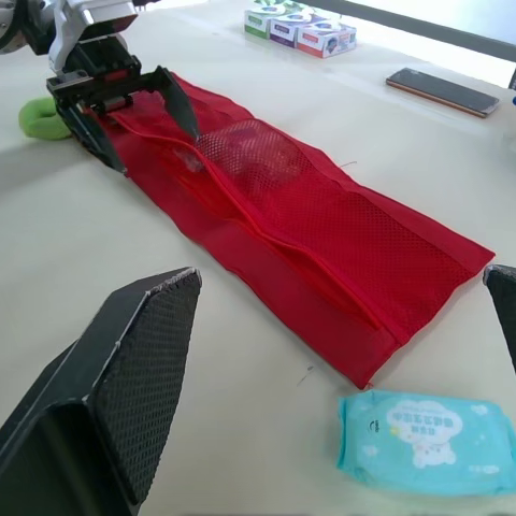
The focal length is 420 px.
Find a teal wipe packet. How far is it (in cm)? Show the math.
Location: (431, 445)
Edge pixels: (432, 493), (442, 398)
Span in pixels = √((442 − 432)² + (493 − 398)²) = 96 px
Real span ≈ 4.8 cm
Depth = focal length × real span / span in pixels = 420 × 4.8 / 96 = 21.0 cm
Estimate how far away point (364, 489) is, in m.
0.213
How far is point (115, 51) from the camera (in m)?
0.375
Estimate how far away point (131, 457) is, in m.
0.064
